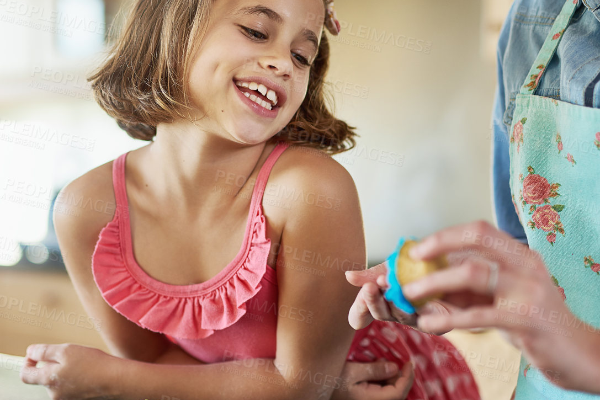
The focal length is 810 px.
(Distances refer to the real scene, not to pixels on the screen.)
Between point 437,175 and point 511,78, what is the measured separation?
6.55 feet

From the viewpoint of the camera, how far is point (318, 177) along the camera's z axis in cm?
108

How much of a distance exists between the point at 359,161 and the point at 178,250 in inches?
84.0

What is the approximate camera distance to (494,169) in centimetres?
119

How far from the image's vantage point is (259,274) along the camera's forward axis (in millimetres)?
1056

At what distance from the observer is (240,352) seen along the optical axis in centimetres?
115

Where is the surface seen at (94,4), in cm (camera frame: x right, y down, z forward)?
(-84, -80, 329)

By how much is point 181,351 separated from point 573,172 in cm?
63

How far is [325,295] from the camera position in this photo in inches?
41.2

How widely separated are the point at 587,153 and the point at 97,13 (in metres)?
2.73

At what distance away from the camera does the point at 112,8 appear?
131 inches

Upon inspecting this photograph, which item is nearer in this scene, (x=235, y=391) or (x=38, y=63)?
(x=235, y=391)

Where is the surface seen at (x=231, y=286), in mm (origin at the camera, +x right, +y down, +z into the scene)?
(-92, 116, 1085)

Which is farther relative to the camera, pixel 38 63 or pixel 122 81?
pixel 38 63

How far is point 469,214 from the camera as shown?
3.08m

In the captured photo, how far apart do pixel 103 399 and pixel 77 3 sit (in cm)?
254

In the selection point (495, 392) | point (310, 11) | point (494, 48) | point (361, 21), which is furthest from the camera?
point (361, 21)

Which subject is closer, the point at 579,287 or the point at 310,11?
the point at 579,287

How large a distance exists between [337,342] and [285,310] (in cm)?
8

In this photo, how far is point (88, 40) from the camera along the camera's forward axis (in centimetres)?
329

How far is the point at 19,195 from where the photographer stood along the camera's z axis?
395 cm

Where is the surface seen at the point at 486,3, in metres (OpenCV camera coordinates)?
(0.59, -0.62, 2.60)

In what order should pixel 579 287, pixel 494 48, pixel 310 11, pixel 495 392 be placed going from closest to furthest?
pixel 579 287
pixel 310 11
pixel 495 392
pixel 494 48
